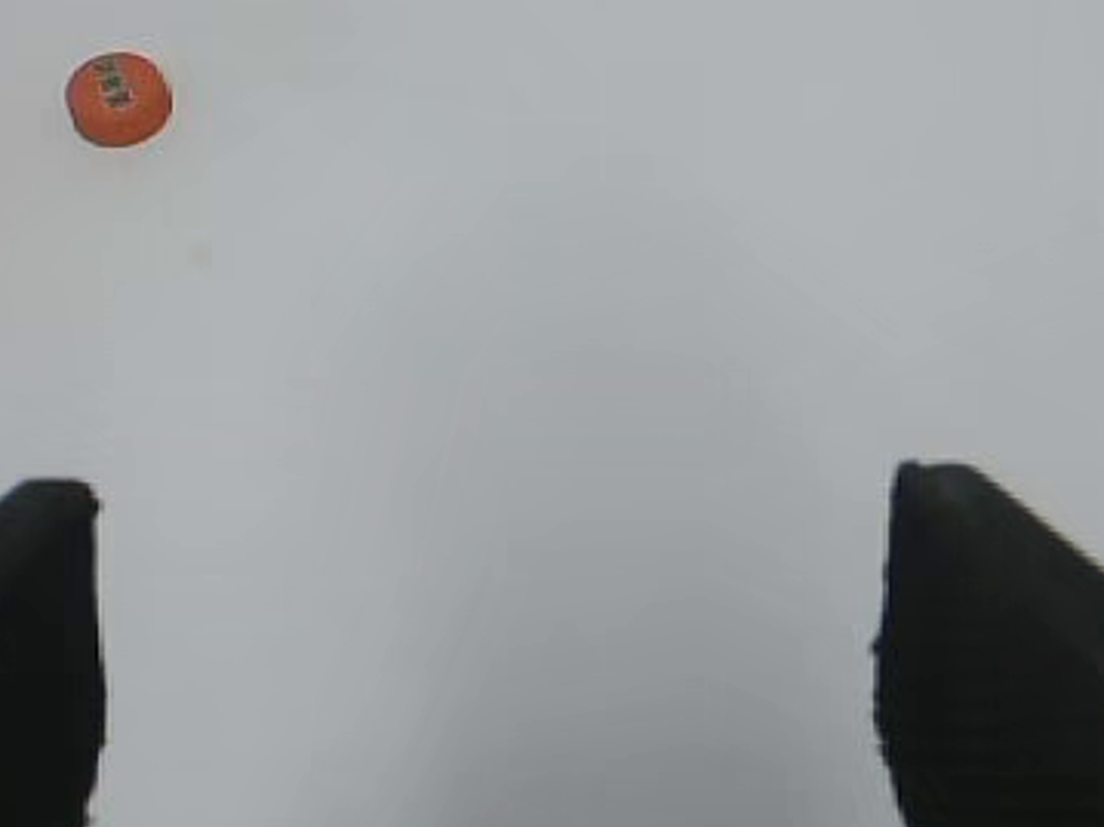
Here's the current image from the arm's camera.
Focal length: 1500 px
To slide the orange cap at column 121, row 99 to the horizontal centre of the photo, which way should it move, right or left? right
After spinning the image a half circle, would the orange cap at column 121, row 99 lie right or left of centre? right
